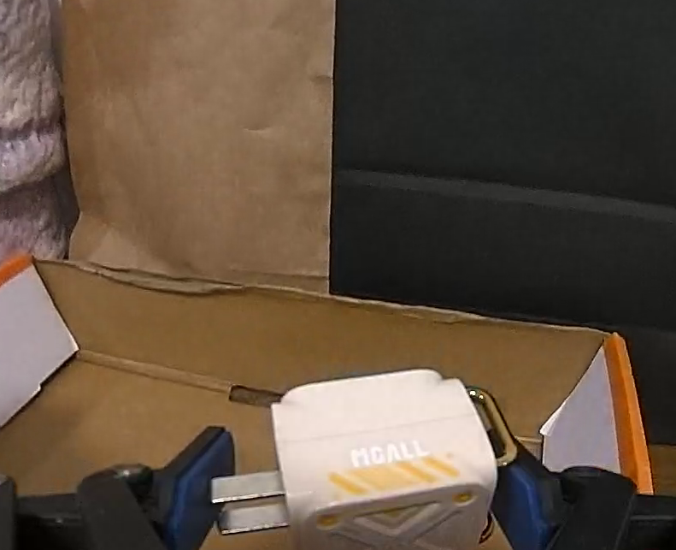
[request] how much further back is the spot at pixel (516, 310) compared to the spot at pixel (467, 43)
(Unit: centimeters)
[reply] The spot at pixel (516, 310) is farther by 4.2 cm.
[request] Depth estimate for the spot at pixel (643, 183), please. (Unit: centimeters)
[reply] 26.2 cm or so.
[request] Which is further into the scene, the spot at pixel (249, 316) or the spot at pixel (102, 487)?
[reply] It's the spot at pixel (249, 316).
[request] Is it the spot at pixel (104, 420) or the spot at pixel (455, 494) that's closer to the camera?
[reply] Closer: the spot at pixel (455, 494)
